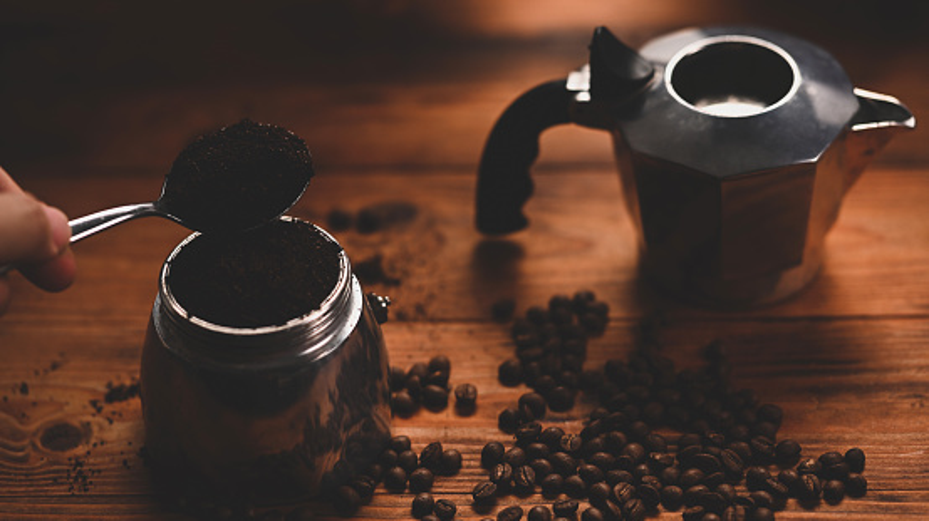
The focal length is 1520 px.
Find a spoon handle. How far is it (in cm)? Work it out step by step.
Location: (108, 220)
Opposite edges: (71, 232), (156, 208)
Size in the image = √((156 − 71)² + (232 − 208)²) = 88 px
True size ≈ 2.9 cm
Depth = focal length × true size / size in the image = 1520 × 2.9 / 88 = 50.1 cm
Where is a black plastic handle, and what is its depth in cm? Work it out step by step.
Location: (517, 156)
Opposite edges: (483, 232), (547, 82)
Size in the image = √((547 − 483)² + (232 − 82)²) = 163 px
True size ≈ 6.5 cm
Depth = focal length × true size / size in the image = 1520 × 6.5 / 163 = 60.6 cm
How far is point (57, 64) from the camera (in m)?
0.74
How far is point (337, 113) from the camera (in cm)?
71.0
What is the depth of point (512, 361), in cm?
58.8
